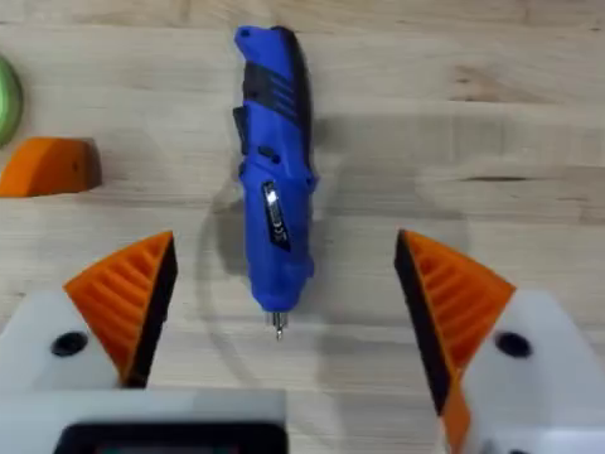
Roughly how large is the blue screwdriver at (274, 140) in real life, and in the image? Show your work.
Real size: about 21.8 cm
Endpoints: (267, 29), (287, 321)
Size in pixels = sqrt((287 - 267)^2 + (321 - 29)^2) = 293 px
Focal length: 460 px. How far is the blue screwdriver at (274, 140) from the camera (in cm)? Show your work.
Depth = focal length * real size / size in pixels = 460 * 21.8 / 293 = 34.2 cm
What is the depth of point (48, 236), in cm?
36.6
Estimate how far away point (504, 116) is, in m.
0.351
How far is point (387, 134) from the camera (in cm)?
35.4
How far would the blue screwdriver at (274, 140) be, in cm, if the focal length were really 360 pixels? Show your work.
Depth = focal length * real size / size in pixels = 360 * 21.8 / 293 = 26.8 cm
